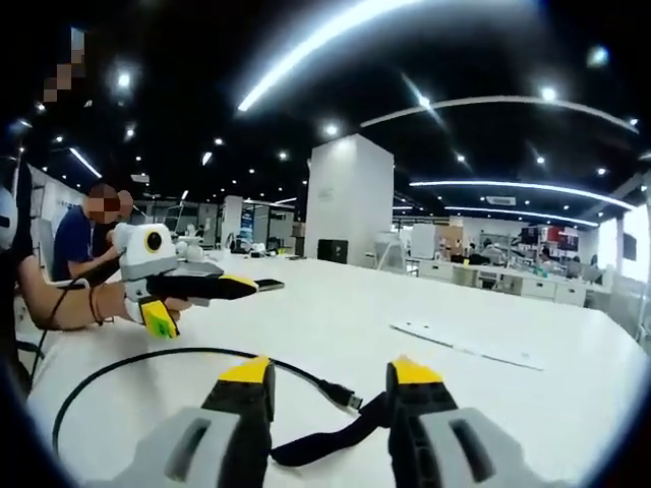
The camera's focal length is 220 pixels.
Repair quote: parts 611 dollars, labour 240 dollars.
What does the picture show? A gripper's view of a white table in a large office, with a cable and a black strap in front and a hand holding another gripper device at the left.
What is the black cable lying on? The white table
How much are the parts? 611 dollars
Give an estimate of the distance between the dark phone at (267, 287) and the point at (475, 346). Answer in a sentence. The real-world distance between the dark phone at (267, 287) and the point at (475, 346) is approximately 494 mm.
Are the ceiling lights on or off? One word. On
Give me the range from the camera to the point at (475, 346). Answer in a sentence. The point at (475, 346) appears at a camera distance of 267 mm.
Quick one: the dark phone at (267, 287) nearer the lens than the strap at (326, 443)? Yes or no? No
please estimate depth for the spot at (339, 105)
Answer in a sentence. In camera coordinates, the spot at (339, 105) has a depth of 2322 mm.
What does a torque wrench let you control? How tightly a bolt is turned
